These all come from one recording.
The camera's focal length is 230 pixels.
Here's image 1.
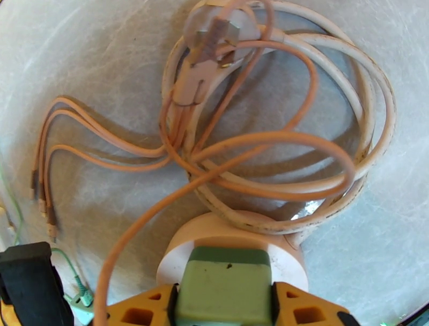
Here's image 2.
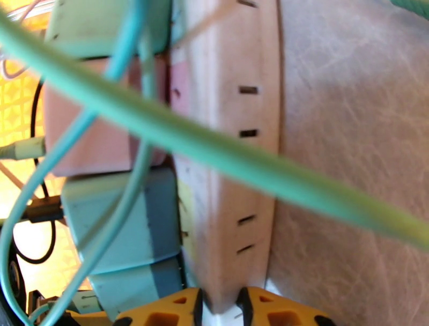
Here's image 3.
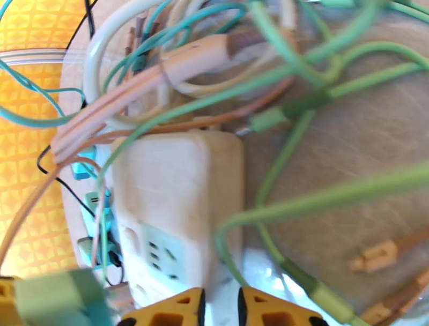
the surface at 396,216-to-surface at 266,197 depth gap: 37 millimetres
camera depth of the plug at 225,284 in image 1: 88 millimetres
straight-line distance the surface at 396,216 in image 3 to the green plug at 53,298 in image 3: 138 millimetres
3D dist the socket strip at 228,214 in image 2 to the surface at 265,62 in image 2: 50 millimetres
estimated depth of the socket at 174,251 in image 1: 127 millimetres
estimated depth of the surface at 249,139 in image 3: 101 millimetres
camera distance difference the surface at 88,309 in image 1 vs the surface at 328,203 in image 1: 52 millimetres
